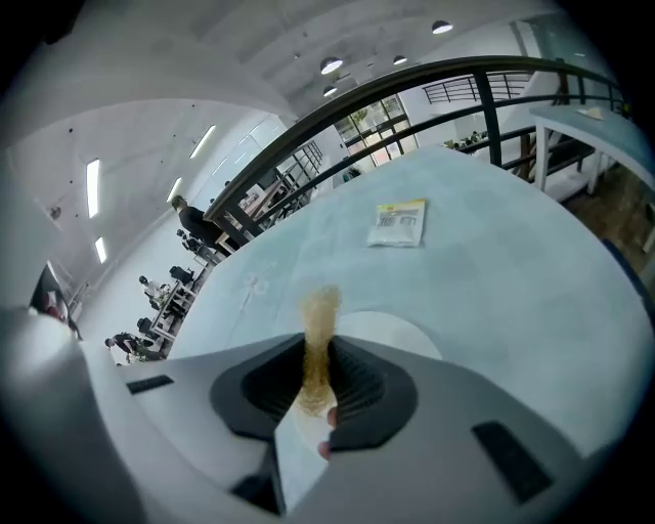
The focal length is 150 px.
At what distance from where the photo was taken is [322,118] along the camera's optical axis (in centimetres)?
45.1

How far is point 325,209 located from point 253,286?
0.981 feet

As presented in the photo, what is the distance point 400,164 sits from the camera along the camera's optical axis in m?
0.369

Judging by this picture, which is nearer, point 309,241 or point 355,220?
point 355,220

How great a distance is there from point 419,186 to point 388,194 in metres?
0.067

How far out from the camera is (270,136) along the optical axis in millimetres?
3406

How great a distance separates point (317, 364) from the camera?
94 mm

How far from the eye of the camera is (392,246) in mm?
217

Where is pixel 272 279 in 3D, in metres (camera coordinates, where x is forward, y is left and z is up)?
(0.356, 0.115, -0.049)

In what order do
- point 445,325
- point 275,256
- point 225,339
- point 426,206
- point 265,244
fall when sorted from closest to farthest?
point 445,325, point 426,206, point 225,339, point 275,256, point 265,244

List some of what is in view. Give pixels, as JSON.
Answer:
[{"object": "narrow yellow-brown scrubbing sponge", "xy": [319, 306]}]

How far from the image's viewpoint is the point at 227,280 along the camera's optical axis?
21.44 inches

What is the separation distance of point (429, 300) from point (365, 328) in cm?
7.5

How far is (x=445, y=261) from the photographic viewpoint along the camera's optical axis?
6.08 inches

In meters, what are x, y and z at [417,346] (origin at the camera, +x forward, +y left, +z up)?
(0.117, -0.088, -0.080)

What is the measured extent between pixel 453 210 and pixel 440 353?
20.2 cm

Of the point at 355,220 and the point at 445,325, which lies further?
the point at 355,220

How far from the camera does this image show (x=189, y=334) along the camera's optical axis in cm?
46.5
